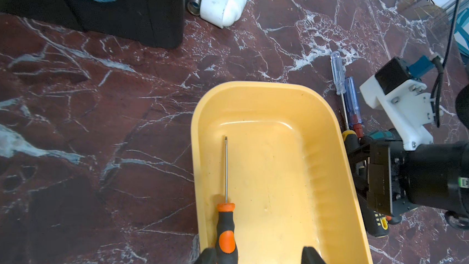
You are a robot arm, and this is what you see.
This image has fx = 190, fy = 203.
The correct sideways move for the gripper to line up with the yellow storage box at (280, 185) is to the right.
From the camera's view, the hand is located, with respect to the orange-and-black screwdriver at (226, 243), on the right.
Toward the orange-and-black screwdriver at (226, 243), the yellow storage box at (280, 185) must move in the image in this vertical direction: down.
